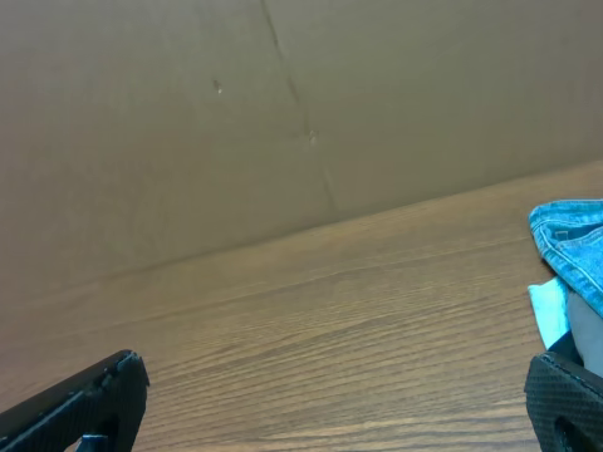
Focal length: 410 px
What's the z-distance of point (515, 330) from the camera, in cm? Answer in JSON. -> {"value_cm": 32.5}
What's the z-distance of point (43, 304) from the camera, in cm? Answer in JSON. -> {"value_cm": 75.8}
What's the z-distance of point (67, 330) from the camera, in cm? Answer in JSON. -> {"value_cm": 62.6}
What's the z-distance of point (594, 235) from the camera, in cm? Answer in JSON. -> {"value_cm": 34.9}
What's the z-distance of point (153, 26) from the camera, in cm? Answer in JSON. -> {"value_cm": 55.2}
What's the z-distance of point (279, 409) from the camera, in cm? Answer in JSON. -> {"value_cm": 34.3}
